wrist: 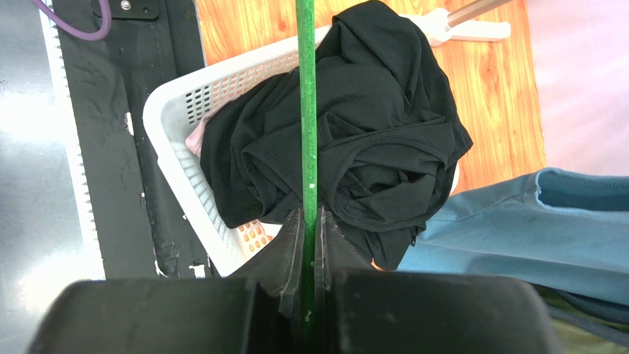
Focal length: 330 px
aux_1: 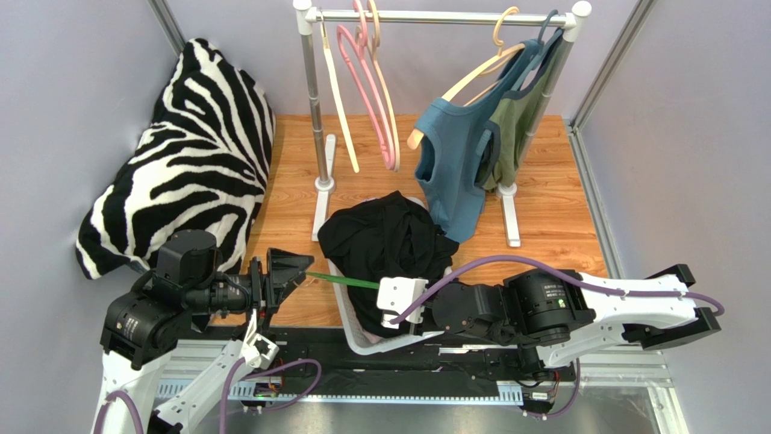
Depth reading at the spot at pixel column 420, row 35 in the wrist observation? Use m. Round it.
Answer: 0.40
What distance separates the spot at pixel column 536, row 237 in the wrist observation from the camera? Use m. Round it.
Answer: 0.37
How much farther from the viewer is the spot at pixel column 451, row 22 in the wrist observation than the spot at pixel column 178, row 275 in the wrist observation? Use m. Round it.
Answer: 0.15
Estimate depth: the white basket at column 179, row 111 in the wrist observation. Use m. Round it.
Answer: 0.35
